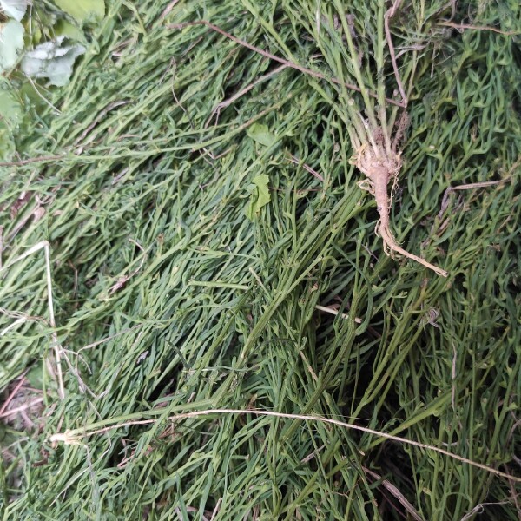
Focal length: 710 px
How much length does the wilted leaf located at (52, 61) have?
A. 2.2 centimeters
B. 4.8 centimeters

B. 4.8 centimeters

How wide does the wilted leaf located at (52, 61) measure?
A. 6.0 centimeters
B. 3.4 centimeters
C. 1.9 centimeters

B. 3.4 centimeters

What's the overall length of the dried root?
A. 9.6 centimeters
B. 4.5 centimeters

A. 9.6 centimeters

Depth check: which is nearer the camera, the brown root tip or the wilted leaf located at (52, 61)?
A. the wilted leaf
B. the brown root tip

B. the brown root tip

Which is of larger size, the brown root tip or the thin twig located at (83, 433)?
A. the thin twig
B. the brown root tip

A. the thin twig

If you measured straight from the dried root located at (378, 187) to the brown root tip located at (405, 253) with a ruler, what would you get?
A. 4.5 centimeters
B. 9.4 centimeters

A. 4.5 centimeters

